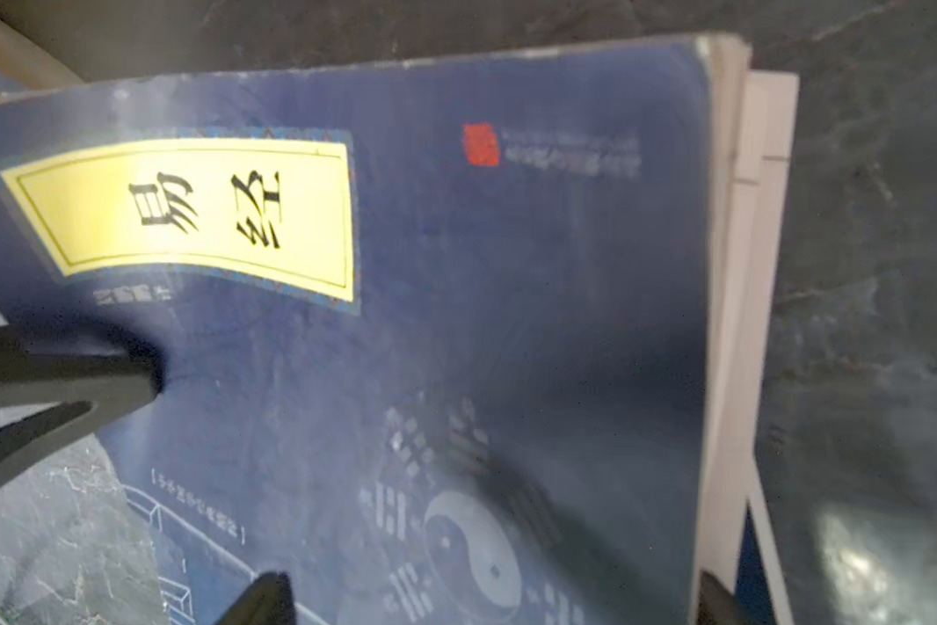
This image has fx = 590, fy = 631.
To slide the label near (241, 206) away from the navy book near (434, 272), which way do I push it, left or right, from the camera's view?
left
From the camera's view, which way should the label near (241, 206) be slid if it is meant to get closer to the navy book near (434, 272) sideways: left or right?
right
